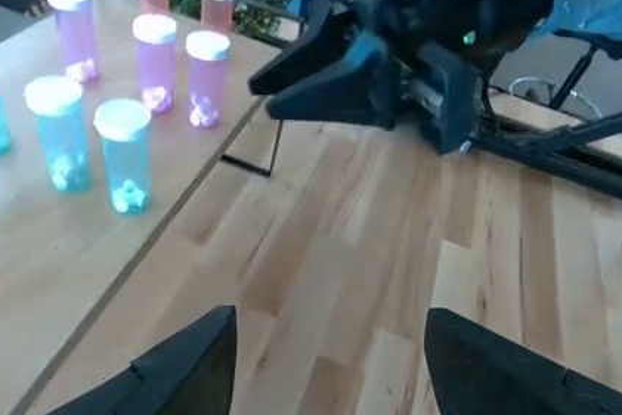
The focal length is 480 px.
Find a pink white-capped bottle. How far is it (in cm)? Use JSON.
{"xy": [154, 27], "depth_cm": 30.5}
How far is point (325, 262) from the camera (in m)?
0.480
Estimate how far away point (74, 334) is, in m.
0.227
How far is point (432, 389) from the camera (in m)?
0.410
